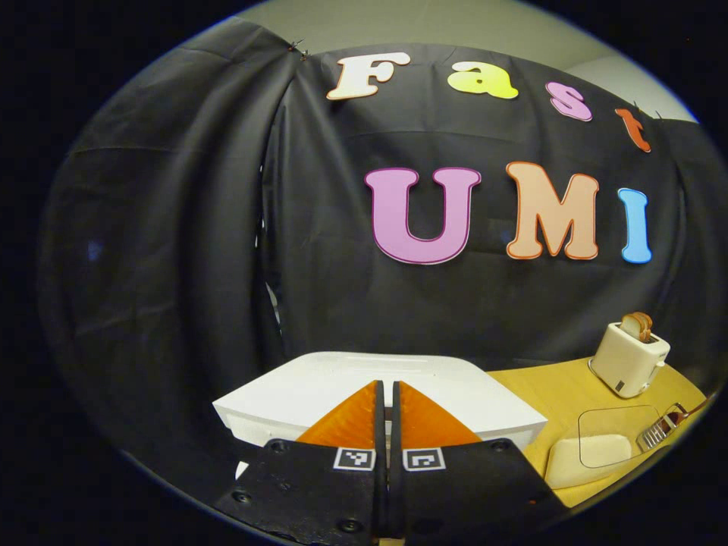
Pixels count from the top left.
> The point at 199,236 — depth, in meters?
about 0.454 m
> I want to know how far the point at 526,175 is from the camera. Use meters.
about 0.471 m
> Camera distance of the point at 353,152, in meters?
about 0.613 m
